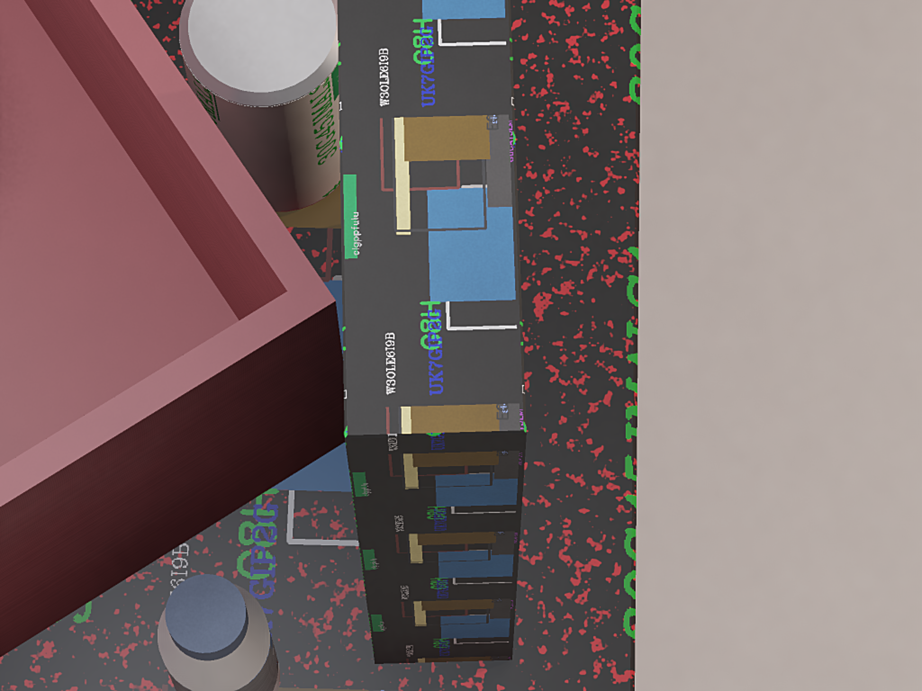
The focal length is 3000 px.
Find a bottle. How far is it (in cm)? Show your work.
Pixel: (216, 638)
Edges: (158, 632), (269, 632)
Size in the image = 269 - 158 = 111 px
Physical size ~ 4.2 cm
Depth = focal length * physical size / size in the image = 3000 * 4.2 / 111 = 113.5 cm
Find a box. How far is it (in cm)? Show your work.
Pixel: (432, 322)
Edges: (343, 332), (522, 329)
Size in the image = sqrt((522 - 343)**2 + (332 - 329)**2) = 179 px
Physical size ~ 5.5 cm
Depth = focal length * physical size / size in the image = 3000 * 5.5 / 179 = 92.2 cm
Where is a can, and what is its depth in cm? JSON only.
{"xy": [270, 89], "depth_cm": 116.6}
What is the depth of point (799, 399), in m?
2.040
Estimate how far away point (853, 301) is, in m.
2.063
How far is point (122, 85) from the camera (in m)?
1.179
